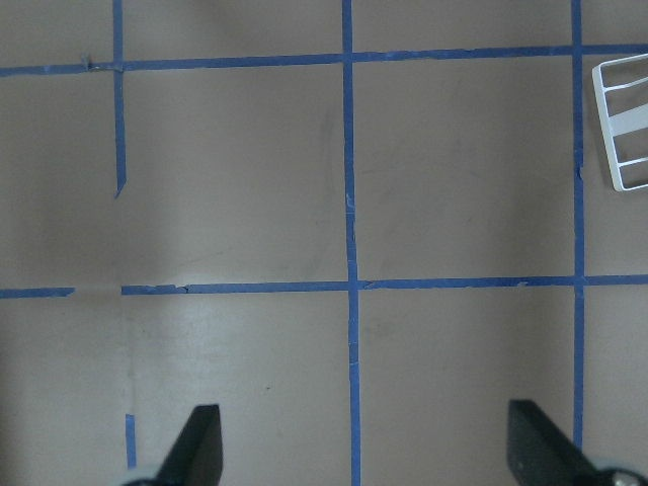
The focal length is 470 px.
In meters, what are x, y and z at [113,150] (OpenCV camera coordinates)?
(-0.227, -0.099, 0.503)

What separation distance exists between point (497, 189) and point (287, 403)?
1.050 feet

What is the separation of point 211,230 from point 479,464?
38.4cm

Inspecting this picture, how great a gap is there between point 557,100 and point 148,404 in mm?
543

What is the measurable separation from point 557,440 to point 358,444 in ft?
1.407

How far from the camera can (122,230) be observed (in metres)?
0.507

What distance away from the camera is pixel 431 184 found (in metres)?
0.495

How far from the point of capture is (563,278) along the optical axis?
49.6 cm

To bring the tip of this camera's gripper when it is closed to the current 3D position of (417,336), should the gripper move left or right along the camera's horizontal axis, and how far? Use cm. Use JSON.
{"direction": "right", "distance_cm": 8.6}

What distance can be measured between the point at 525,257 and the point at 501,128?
13.8cm

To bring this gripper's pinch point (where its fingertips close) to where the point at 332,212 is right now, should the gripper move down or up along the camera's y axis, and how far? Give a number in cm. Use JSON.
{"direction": "up", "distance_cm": 9.0}

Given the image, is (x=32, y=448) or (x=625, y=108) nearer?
(x=625, y=108)

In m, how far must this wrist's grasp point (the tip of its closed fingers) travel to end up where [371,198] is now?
0.355

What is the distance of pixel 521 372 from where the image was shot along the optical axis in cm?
50.2

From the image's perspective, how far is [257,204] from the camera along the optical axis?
502mm

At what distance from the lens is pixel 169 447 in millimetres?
518

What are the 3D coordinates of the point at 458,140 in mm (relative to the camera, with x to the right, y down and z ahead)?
(138, -107, 492)

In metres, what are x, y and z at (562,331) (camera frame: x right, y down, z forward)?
(0.250, 0.094, 0.499)

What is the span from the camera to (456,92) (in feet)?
1.607

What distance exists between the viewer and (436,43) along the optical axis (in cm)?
48.8

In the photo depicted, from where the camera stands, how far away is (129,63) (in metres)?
0.498

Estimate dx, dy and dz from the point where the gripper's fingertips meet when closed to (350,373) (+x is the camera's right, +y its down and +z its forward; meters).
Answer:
(0.015, 0.083, 0.347)

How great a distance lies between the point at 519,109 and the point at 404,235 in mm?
176
